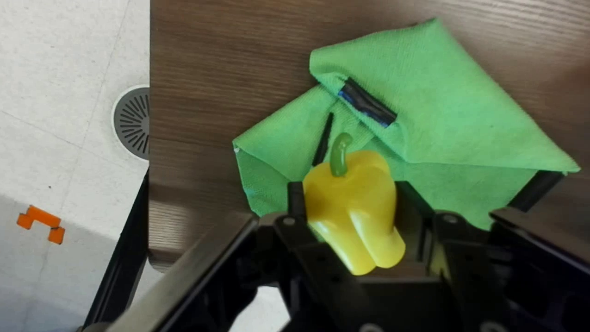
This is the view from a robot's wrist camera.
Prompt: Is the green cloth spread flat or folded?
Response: partly folded over

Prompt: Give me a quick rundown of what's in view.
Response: A black gripper is at a dark brown wood-grain tabletop with a yellow bell pepper between its fingers. A green cloth lies on the table with some black items on it. Off to the left is a pale tiled floor with a round grey vent or drain cover and a small orange piece.

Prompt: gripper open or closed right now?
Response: closed on the yellow pepper

Prompt: I want the one farther from the camera, the short green stem located at column 338, row 160 or point column 230, row 100. Return JSON.
Response: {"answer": "point column 230, row 100"}

